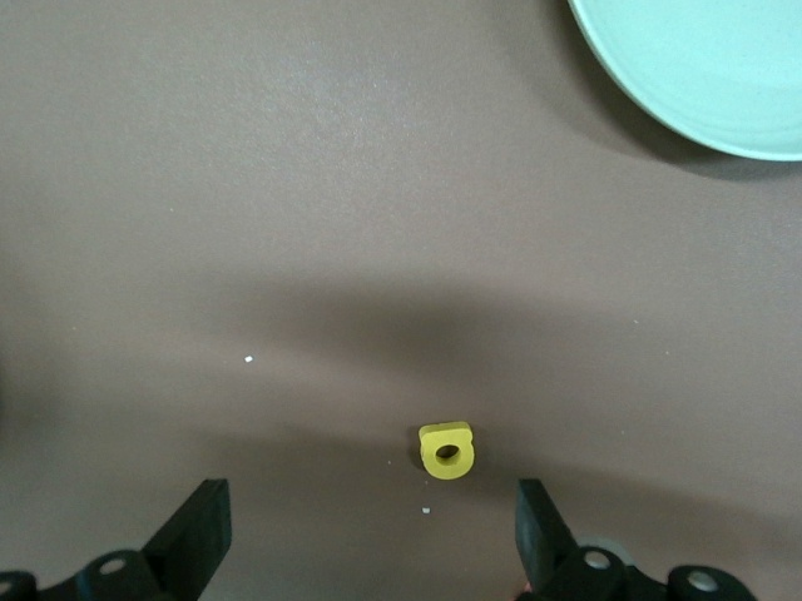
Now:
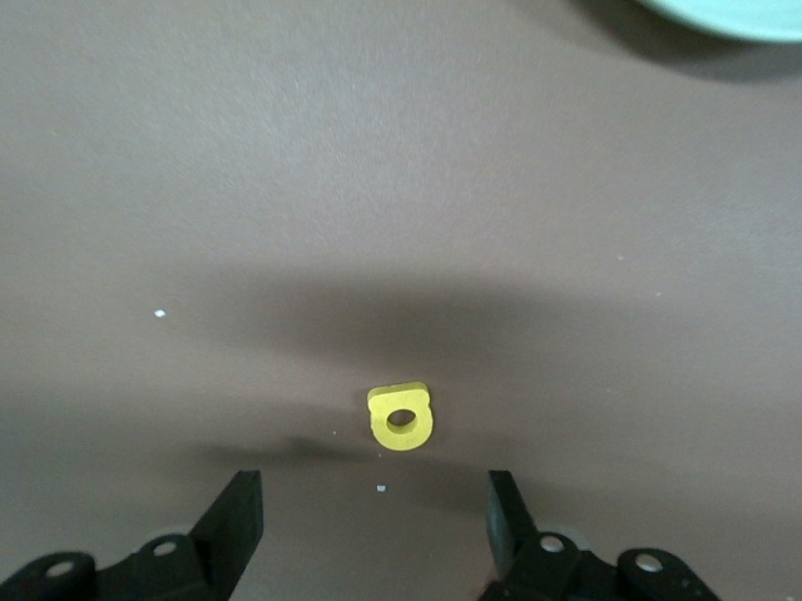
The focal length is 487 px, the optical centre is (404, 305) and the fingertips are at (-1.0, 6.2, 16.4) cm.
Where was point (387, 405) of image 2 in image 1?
[436, 441]
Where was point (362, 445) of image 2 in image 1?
[413, 473]
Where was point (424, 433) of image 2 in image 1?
[467, 465]
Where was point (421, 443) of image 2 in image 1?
[464, 473]
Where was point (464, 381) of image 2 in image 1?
[497, 417]
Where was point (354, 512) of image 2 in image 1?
[401, 531]
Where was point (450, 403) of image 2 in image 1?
[489, 440]
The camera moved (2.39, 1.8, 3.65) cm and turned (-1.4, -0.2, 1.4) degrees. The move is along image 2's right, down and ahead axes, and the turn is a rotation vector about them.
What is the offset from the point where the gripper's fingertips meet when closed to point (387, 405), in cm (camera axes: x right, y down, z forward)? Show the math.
In image 1: (436, 441)
Lens distortion: small
With the camera's turn undone = (436, 441) rotated by (1.4, 0.2, -1.4) degrees = (441, 427)
Shift in x = 441 − 387 = 54 px
Pixels from centre = 441 − 404 = 37 px
Depth = (focal length × move right − pixels from centre × move ahead) ÷ shift = (487 × 2.39 − 37 × 3.65) ÷ 54 = (1163.93 − 135.05) ÷ 54 = 1028.88 ÷ 54 = 19.1 cm
Right of the camera = (x − centre x) × depth ÷ focal length = (387 − 404) × 19.1 ÷ 487 = -0.7 cm
Down from the camera = (y − centre y) × depth ÷ focal length = (405 − 305) × 19.1 ÷ 487 = 3.9 cm
Offset = (right, down, depth) − fingertips = (-0.7, 3.9, 19.1) − (-1.0, 6.2, 16.4) = (0.3, -2.3, 2.7) cm
Between the fingers? no
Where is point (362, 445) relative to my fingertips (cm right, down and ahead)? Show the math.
In image 1: (413, 473)
Lens distortion: small
With the camera's turn undone = (413, 473) rotated by (1.4, 0.2, -1.4) degrees = (419, 460)
Shift in x = 419 − 362 = 57 px
Pixels from centre = 419 − 404 = 15 px
Depth = (focal length × move right − pixels from centre × move ahead) ÷ shift = (487 × 2.39 − 15 × 3.65) ÷ 57 = (1163.93 − 54.75) ÷ 57 = 1109.18 ÷ 57 = 19.5 cm
Right of the camera = (x − centre x) × depth ÷ focal length = (362 − 404) × 19.5 ÷ 487 = -1.7 cm
Down from the camera = (y − centre y) × depth ÷ focal length = (445 − 305) × 19.5 ÷ 487 = 5.6 cm
Offset = (right, down, depth) − fingertips = (-1.7, 5.6, 19.5) − (-1.0, 6.2, 16.4) = (-0.7, -0.6, 3.1) cm
Between the fingers? no
